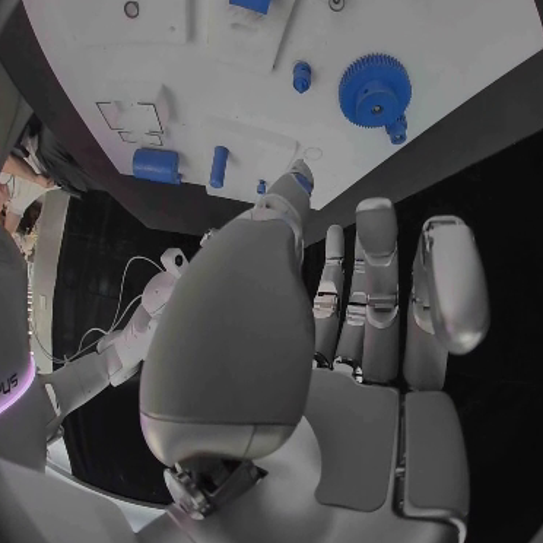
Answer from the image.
Estimate the real-world distance between the spot at [145, 183] and the spot at [435, 140].
Answer:
Roughly 45.9 centimeters
I want to know how far the spot at [418, 91] is from the camera.
Answer:
Roughly 10.5 centimeters
i need the depth for the gear seen at [371, 89]
Answer:
Roughly 10.6 centimeters
Looking at this photo, would you say the spot at [226, 168] is nearer to the camera than the spot at [145, 183]? True or false?
Answer:
True
how far the spot at [226, 168] from the gear seen at [371, 89]
Answer:
Roughly 18.4 centimeters
What is the distance between the camera and the spot at [435, 140]?
Answer:
Roughly 14.7 centimeters
What distance separates the spot at [224, 124] from the camera?
Answer:
Roughly 17.5 centimeters
Along the viewing direction, how far away is the spot at [194, 99]?
Answer:
Roughly 15.1 centimeters
